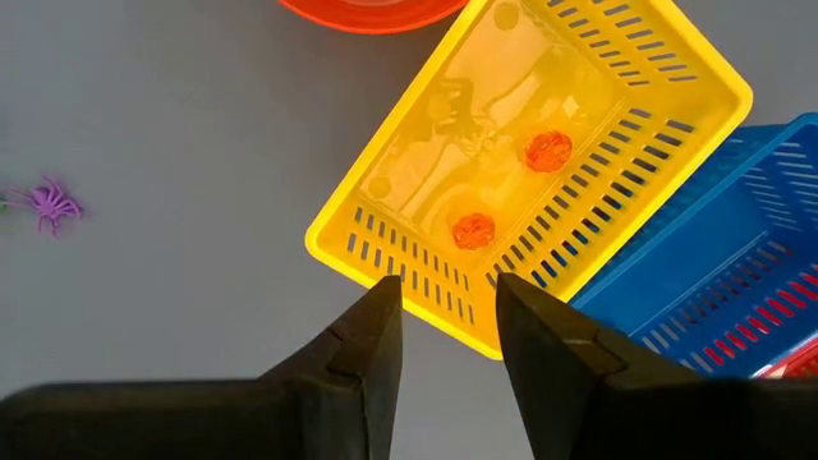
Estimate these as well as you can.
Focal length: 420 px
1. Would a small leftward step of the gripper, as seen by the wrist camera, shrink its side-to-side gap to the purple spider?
yes
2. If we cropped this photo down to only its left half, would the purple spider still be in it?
yes
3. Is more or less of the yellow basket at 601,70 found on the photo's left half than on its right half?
less
